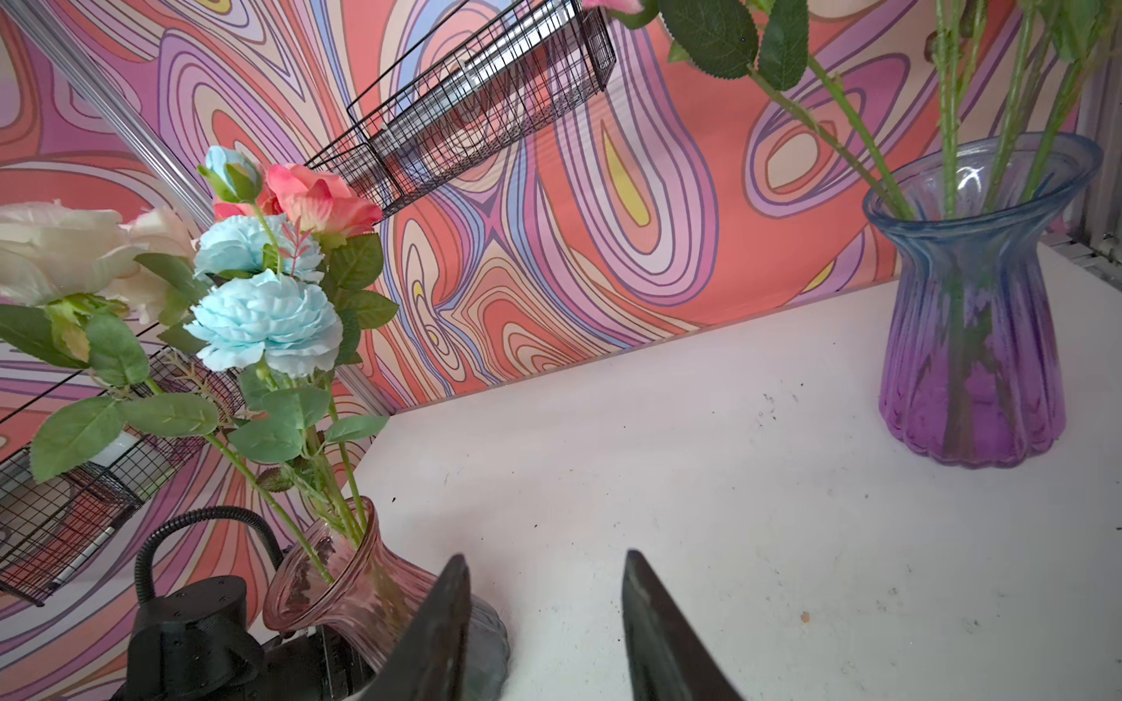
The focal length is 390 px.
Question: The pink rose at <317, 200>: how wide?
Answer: 5.2 cm

